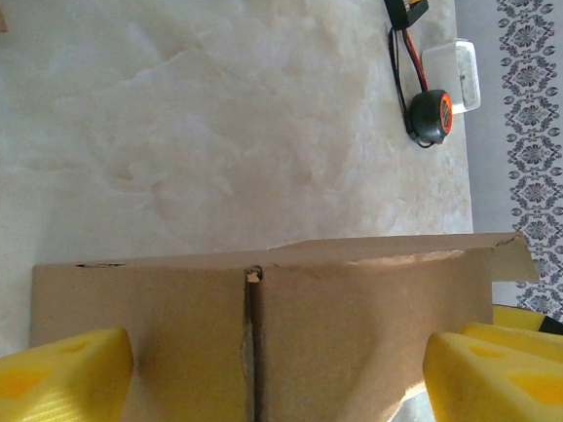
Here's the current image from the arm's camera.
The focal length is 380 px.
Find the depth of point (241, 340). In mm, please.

I'd estimate 76 mm.

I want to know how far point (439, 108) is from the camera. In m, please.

I'd say 0.417 m.

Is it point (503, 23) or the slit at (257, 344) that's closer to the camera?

The slit at (257, 344), I think.

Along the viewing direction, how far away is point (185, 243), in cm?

It's roughly 23.1 cm from the lens.

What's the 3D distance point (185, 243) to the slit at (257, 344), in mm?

I'd say 165 mm.

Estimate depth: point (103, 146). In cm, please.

Close to 19.7 cm.

